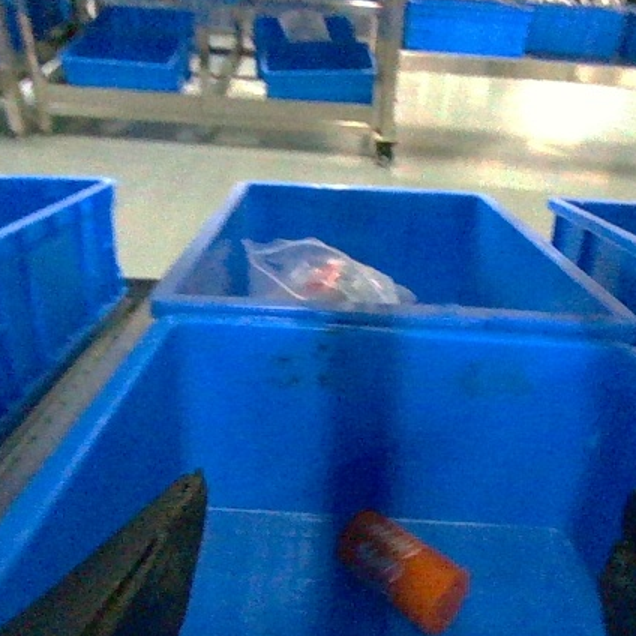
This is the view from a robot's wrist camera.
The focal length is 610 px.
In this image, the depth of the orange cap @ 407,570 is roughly 381 mm.
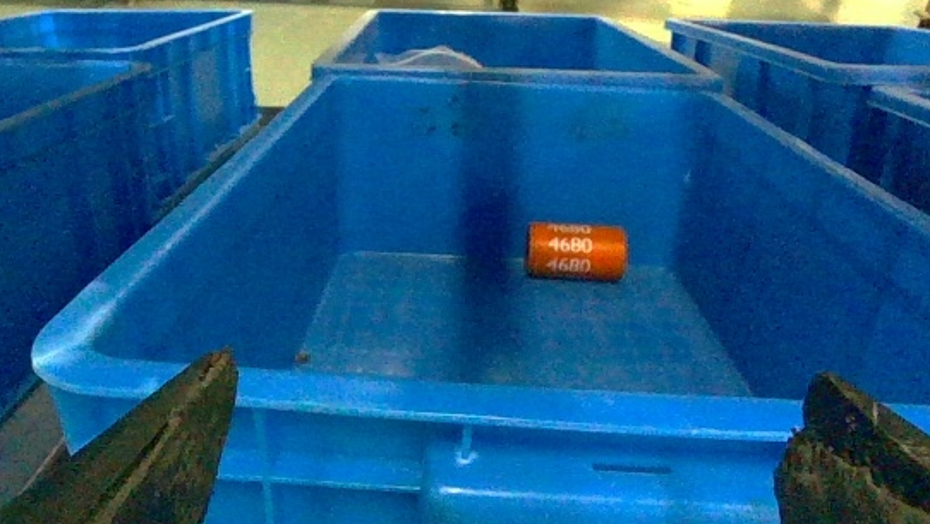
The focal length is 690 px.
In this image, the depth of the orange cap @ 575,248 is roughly 561 mm.
